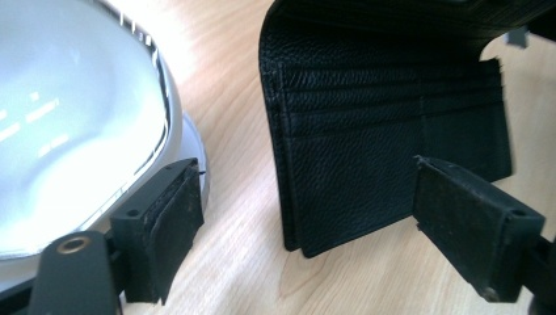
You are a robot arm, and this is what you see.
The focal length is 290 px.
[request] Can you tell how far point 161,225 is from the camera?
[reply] about 7 centimetres
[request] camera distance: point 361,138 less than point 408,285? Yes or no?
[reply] yes
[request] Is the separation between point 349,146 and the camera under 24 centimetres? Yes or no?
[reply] yes
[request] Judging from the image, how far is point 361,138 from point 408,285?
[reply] about 10 centimetres
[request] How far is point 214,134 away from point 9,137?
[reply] about 12 centimetres
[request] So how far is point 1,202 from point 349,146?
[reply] about 19 centimetres
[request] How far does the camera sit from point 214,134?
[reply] about 22 centimetres
